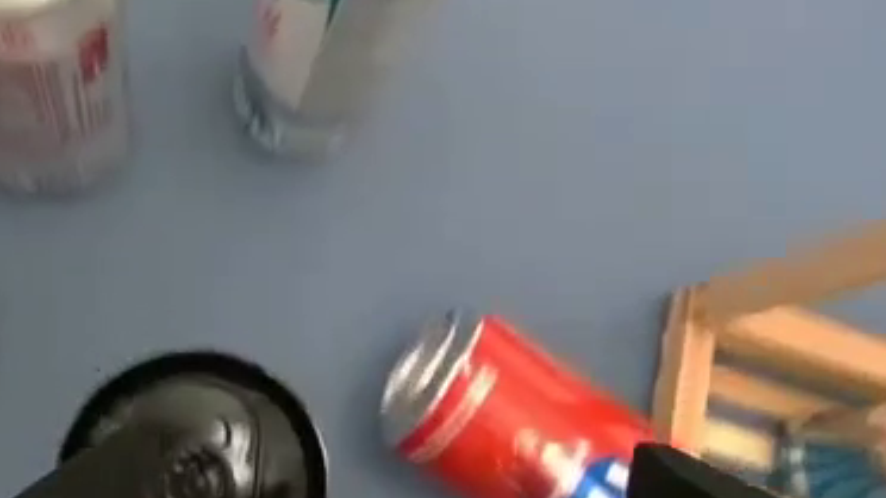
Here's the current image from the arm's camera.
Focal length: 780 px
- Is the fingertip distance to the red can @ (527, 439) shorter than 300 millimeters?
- yes
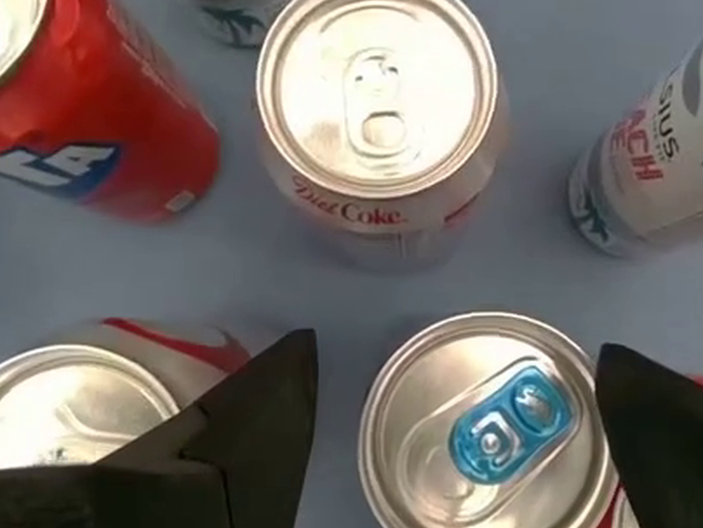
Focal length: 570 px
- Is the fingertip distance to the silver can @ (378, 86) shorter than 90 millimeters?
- yes
